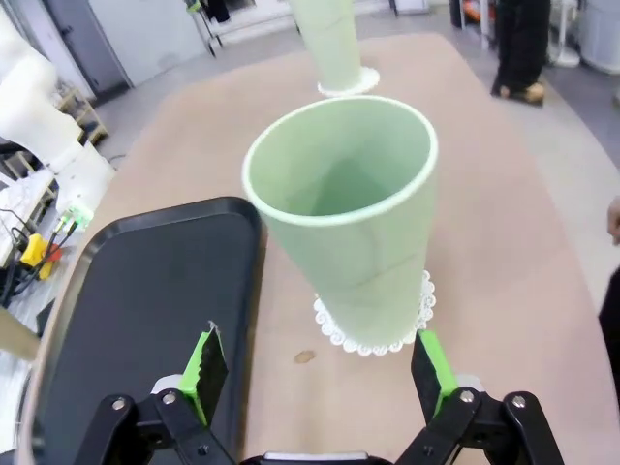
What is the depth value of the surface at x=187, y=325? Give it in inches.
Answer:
11.6
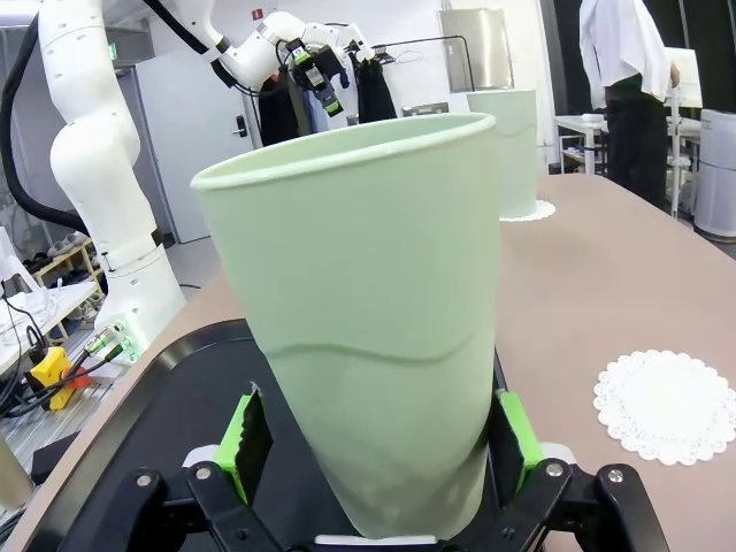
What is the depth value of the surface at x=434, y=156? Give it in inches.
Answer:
2.9
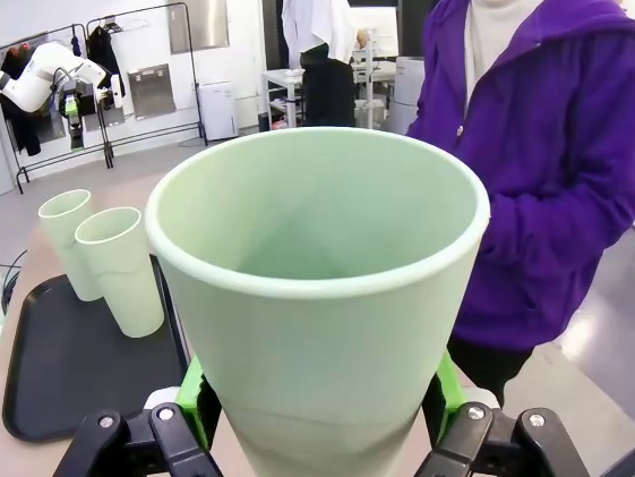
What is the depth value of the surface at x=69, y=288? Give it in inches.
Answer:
23.6
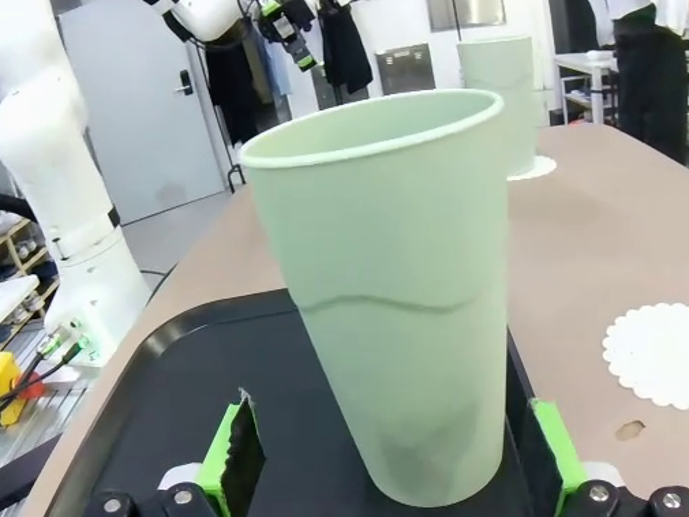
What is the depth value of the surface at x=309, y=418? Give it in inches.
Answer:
10.3
